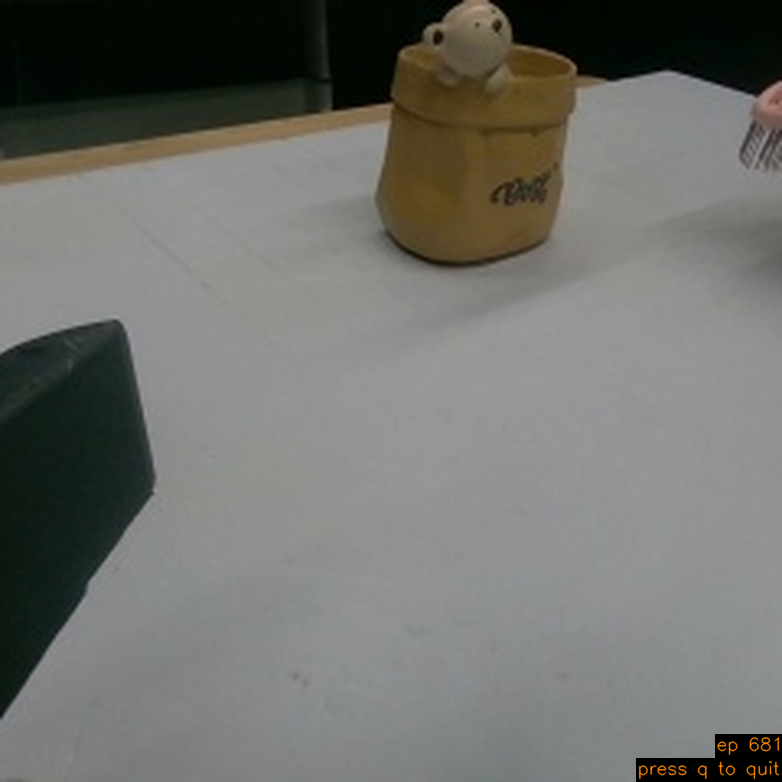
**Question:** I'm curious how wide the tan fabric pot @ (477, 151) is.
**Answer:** 0.074 m

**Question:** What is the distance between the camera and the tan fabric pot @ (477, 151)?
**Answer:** 0.281 m

